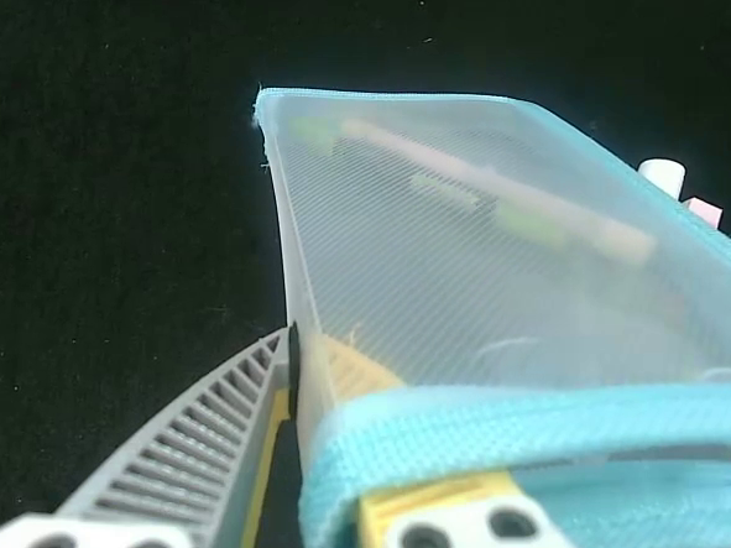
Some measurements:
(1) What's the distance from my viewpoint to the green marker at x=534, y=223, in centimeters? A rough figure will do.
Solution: around 24 centimeters
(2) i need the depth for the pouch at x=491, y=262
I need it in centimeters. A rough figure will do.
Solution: around 22 centimeters
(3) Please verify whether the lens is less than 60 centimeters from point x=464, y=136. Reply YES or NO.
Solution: YES
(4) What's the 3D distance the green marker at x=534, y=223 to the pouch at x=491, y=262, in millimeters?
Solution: around 40 millimeters
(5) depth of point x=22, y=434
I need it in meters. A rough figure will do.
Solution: around 0.26 meters
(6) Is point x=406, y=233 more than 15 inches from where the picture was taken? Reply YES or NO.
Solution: NO
